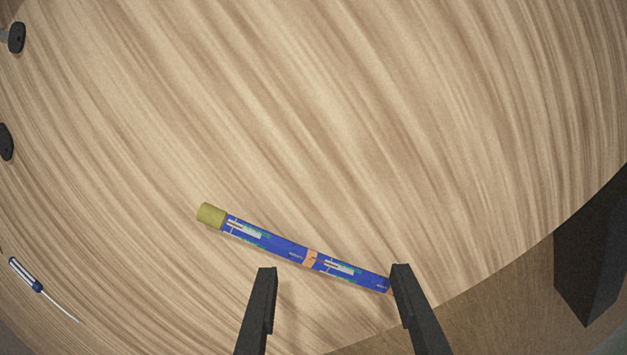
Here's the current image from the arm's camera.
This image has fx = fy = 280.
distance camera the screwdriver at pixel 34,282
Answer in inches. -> 6.4 in
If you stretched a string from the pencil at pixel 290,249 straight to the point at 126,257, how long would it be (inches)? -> 4.4 in
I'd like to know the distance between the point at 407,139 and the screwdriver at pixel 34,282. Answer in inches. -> 13.2 in
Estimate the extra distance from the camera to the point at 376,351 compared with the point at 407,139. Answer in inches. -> 43.7 in
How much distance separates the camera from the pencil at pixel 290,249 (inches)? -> 5.2 in
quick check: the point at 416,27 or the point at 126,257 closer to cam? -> The point at 416,27
